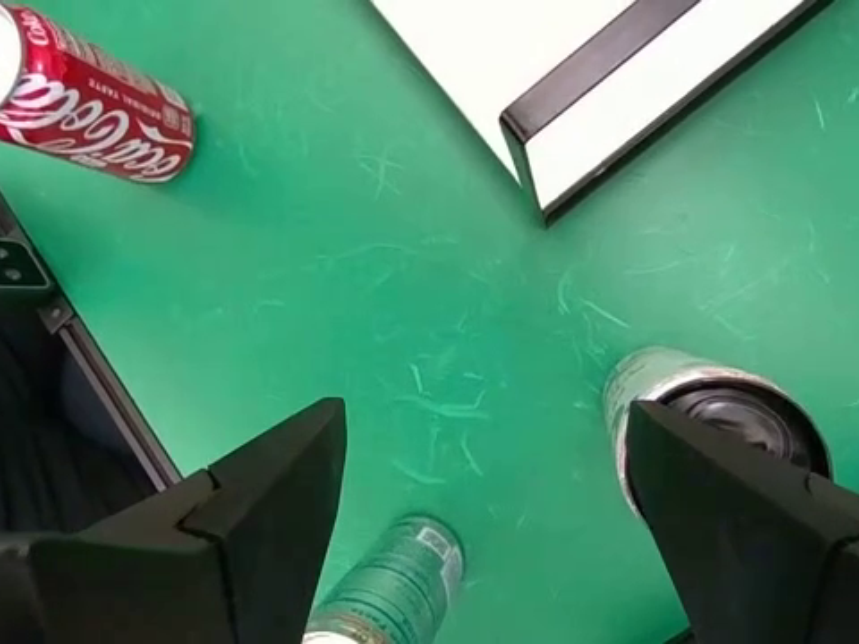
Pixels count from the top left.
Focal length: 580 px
Euclidean distance to the green can at 387,601 from fingertips = 18 cm
the red can at 42,90 forward offset from the gripper tips along the gripper's pointing direction = 20 cm
EE-frame vertical error the red can at 42,90 = up by 7 cm
the red can at 42,90 offset from gripper (L/R) = left by 20 cm
